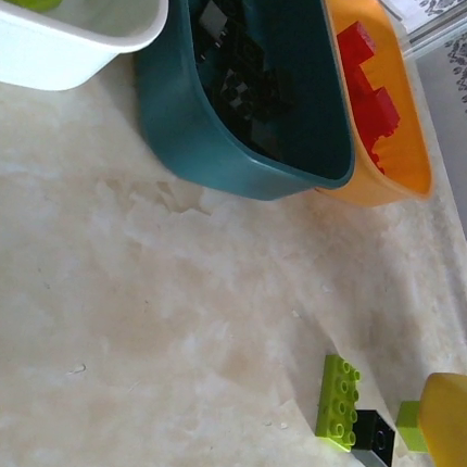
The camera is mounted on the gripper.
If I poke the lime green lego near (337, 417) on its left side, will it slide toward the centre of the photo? no
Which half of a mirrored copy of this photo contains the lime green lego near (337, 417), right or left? left
